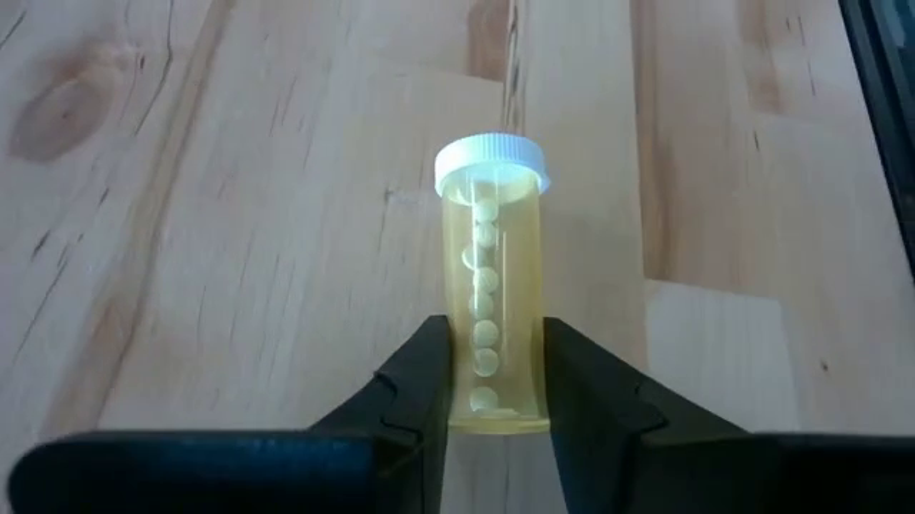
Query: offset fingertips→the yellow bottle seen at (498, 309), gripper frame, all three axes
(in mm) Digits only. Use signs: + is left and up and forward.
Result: [2, 14, -11]
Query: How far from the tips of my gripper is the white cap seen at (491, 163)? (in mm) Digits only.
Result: 41
